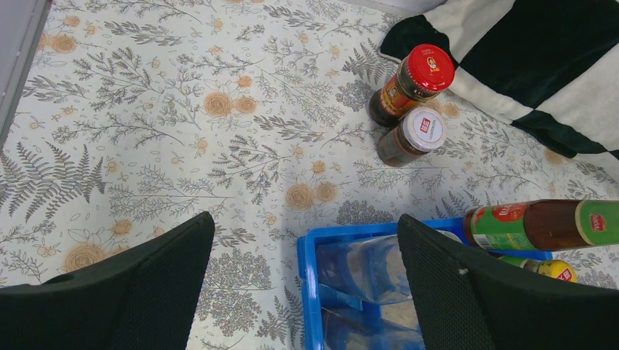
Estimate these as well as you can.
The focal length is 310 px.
Report the depth value at the spot at pixel (98, 205). Measure in inches. Tell me briefly.
15.5 inches.
Which one's further back, the spot at pixel (342, 283) or the spot at pixel (517, 19)? Answer in a sentence.
That would be the spot at pixel (517, 19).
Between the spot at pixel (342, 283) and the spot at pixel (171, 101), what's the distance (inches)? Tell me briefly.
Close to 13.4 inches.
Which one is closer up, the spot at pixel (171, 101) or the spot at pixel (285, 38)? Answer in a sentence.
Pretty sure it's the spot at pixel (171, 101).
